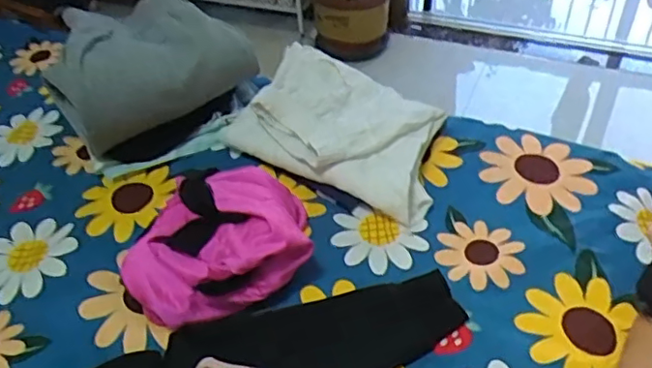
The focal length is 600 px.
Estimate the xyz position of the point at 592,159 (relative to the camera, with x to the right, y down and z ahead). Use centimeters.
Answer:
(39.0, -3.6, 87.7)

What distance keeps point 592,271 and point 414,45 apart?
1933 millimetres

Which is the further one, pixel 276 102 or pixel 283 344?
pixel 276 102

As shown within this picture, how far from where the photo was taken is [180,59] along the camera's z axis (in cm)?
85.6

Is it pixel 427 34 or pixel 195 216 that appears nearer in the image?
pixel 195 216

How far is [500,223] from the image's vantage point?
31.02 inches

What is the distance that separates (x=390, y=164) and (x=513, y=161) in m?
0.203

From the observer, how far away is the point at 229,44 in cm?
88.2

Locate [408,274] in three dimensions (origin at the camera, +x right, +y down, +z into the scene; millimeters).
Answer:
(100, 109, 723)

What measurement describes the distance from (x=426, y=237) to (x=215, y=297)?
0.281m

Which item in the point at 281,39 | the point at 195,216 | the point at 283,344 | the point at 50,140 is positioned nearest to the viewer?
the point at 283,344

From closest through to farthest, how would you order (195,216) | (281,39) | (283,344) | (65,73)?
(283,344)
(195,216)
(65,73)
(281,39)

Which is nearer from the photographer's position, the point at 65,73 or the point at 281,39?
the point at 65,73

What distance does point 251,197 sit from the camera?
0.742m

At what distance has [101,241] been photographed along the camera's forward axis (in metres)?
0.817

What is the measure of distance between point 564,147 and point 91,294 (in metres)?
0.696

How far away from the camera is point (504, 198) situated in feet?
2.713

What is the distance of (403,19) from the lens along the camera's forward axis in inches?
99.74

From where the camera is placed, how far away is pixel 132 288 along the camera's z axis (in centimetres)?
68.3

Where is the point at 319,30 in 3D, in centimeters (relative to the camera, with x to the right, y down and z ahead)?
(-2.3, -57.1, 223.6)

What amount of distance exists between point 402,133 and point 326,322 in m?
0.312

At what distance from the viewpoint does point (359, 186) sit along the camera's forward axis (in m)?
0.800

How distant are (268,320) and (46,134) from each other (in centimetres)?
56.6
